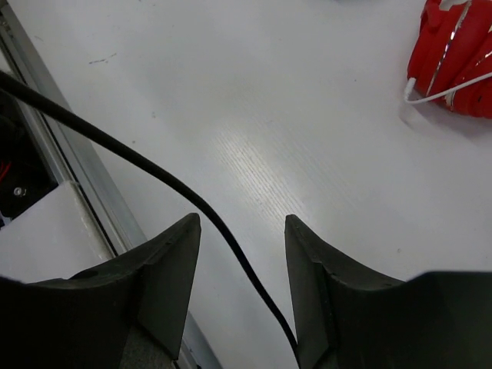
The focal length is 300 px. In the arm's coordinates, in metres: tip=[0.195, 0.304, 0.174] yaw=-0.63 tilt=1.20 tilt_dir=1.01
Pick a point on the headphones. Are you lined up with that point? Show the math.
Headphones: at (450, 65)
Where the gripper would land, going straight down: (275, 252)
Gap right in the image ≈ 0.160 m
Gap up in the image ≈ 0.149 m
Image right, in the arm's axes = (cos(yaw), sin(yaw)) = (cos(-0.63), sin(-0.63)) = (0.808, -0.589)
Image up, in the arm's axes = (-sin(yaw), cos(yaw)) = (0.589, 0.808)
Move = gap right · image right + gap up · image up = 0.160 · (0.808, -0.589) + 0.149 · (0.589, 0.808) = (0.217, 0.026) m
New position = tip + move = (0.195, 0.304) + (0.217, 0.026) = (0.412, 0.330) m
Length of the move = √(0.217² + 0.026²) = 0.219 m
Lined up (within 0.02 m)? 0.219 ≥ 0.02, so no
